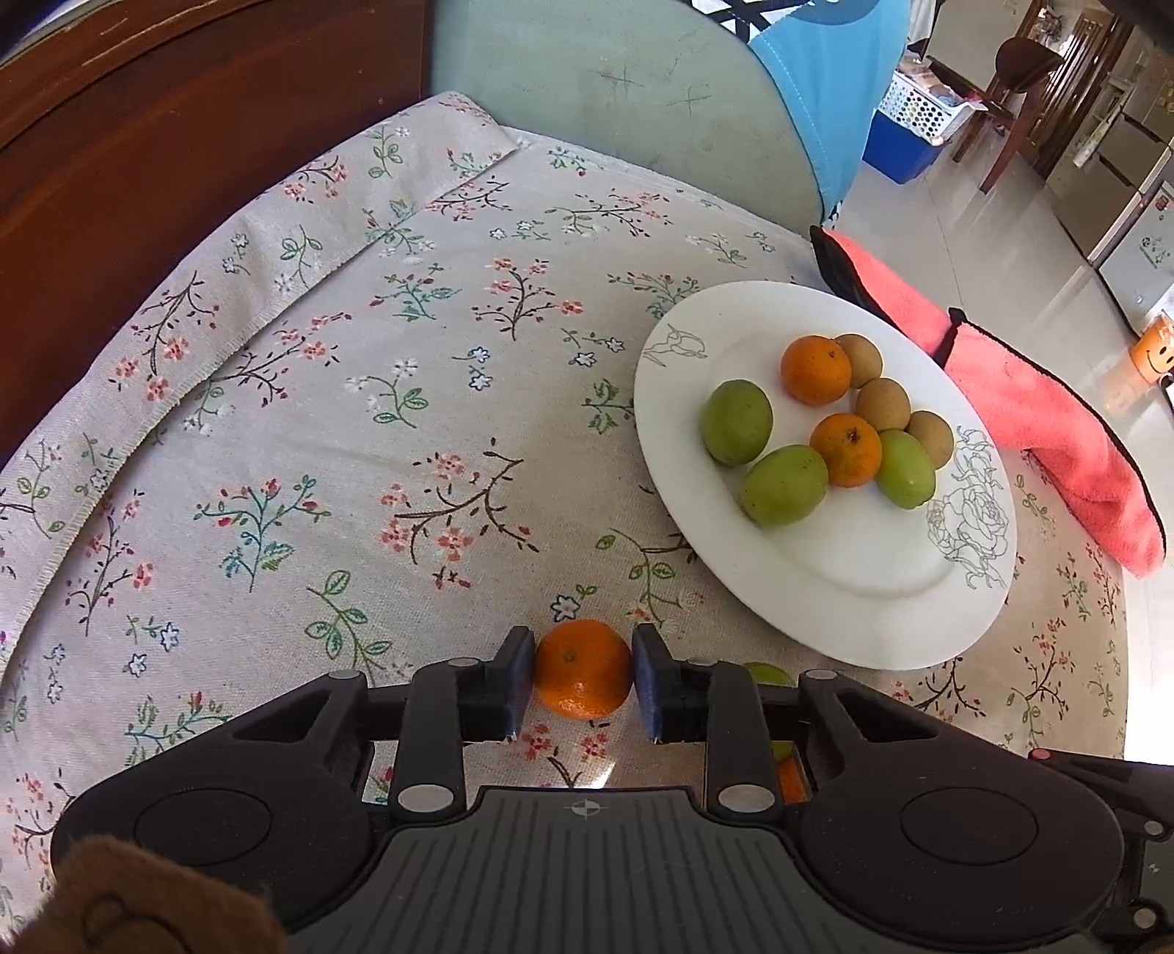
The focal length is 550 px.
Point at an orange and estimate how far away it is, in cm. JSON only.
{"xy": [582, 668], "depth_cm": 14.0}
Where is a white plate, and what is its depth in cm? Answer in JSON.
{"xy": [866, 588], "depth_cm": 19.6}
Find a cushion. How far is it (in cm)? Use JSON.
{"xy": [624, 96], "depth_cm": 29.8}
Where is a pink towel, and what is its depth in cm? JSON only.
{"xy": [1043, 412], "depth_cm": 23.9}
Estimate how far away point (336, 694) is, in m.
0.087
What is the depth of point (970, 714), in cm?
18.2
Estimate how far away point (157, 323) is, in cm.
16.3
